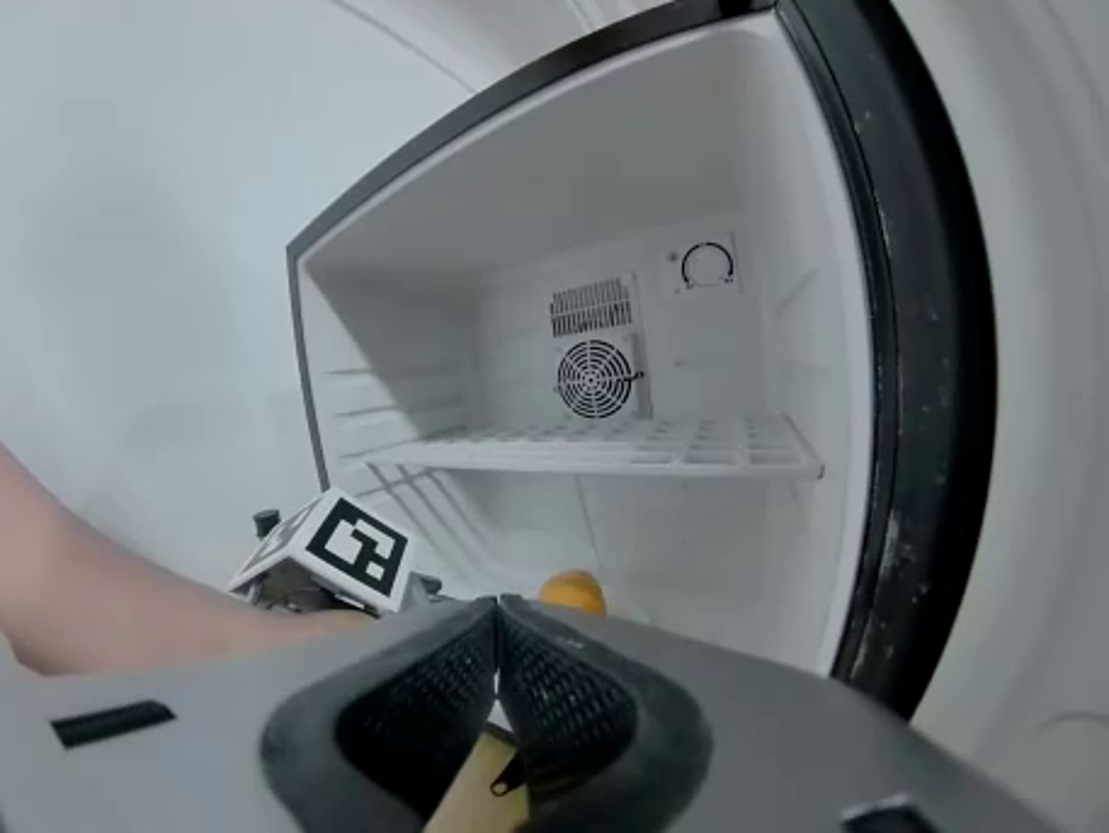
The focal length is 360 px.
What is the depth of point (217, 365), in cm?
45.4
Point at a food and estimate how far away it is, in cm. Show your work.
Location: (569, 588)
Edge pixels: (539, 592), (603, 592)
Span in the image = 603 - 539 = 64 px
Actual span ≈ 5.6 cm
Depth = focal length · actual span / span in the image = 360 · 5.6 / 64 = 31.5 cm
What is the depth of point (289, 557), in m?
0.15
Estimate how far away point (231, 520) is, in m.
0.46
